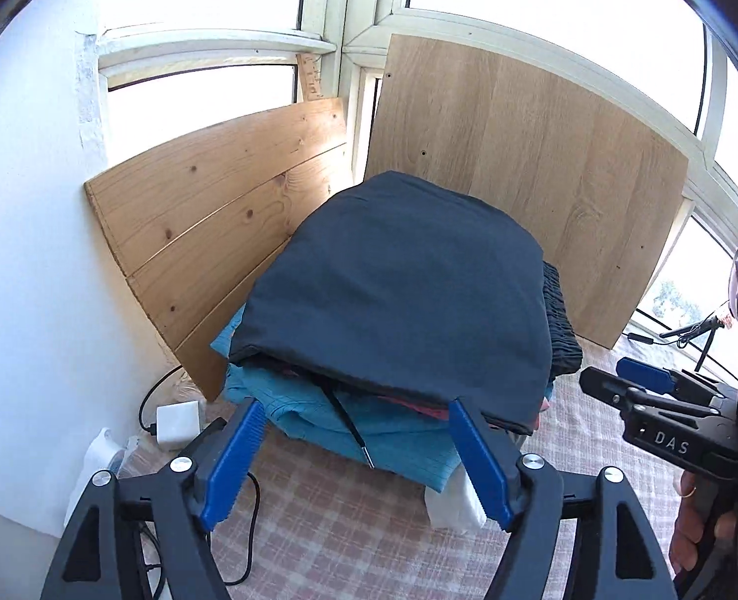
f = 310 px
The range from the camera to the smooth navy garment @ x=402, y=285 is 0.284 metres.
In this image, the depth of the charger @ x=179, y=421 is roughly 0.287 metres.
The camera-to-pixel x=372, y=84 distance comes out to 0.460 metres.
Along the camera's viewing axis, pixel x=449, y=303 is 0.271 metres out.
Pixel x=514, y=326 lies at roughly 0.253 metres from the camera.
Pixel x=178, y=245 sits 0.256 metres from the camera.
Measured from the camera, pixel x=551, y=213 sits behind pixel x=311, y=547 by 0.176 metres.
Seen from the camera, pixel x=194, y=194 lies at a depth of 0.258 metres.
